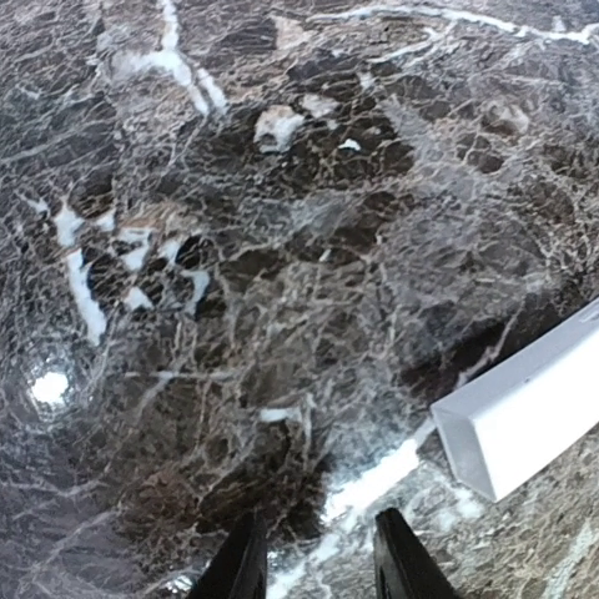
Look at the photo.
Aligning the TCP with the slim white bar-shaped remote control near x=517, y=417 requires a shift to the right.
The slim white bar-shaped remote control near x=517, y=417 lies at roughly 10.4 cm from the camera.
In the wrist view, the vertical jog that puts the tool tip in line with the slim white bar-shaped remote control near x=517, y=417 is 1.6 cm up.
